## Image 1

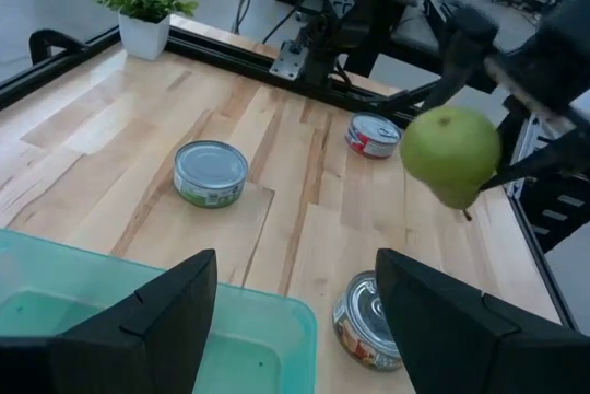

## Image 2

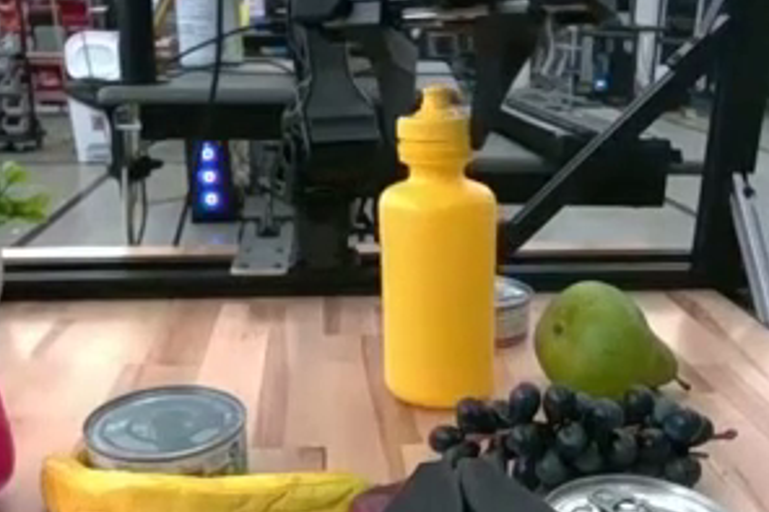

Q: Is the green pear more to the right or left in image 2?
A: right
